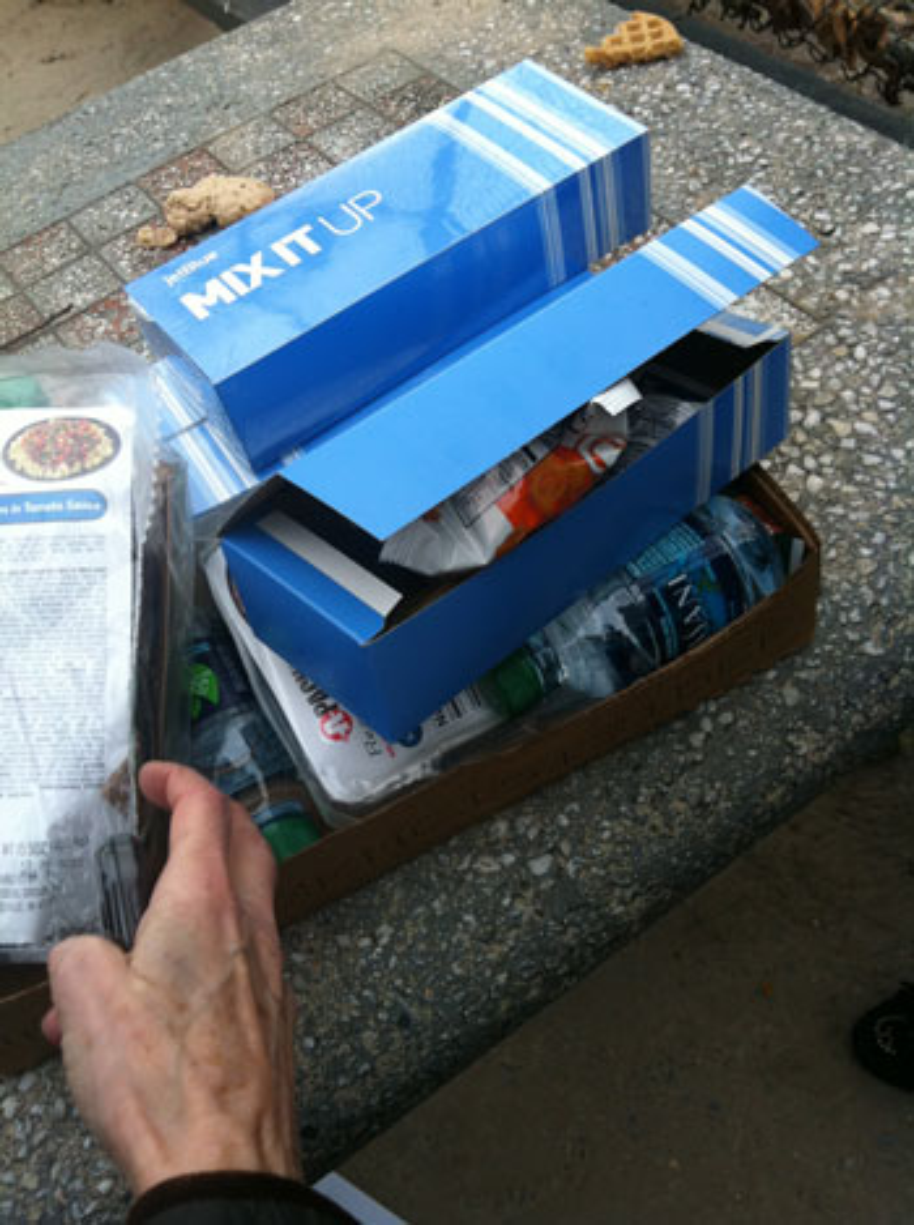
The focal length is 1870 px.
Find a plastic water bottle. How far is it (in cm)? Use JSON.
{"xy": [646, 612], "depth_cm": 75.8}
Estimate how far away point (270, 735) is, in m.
0.78
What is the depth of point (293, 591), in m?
0.69
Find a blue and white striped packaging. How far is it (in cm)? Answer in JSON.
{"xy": [400, 257], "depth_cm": 73.3}
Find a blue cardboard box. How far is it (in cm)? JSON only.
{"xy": [479, 429], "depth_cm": 67.0}
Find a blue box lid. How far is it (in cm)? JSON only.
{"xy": [544, 366], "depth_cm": 68.2}
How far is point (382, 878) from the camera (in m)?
0.81
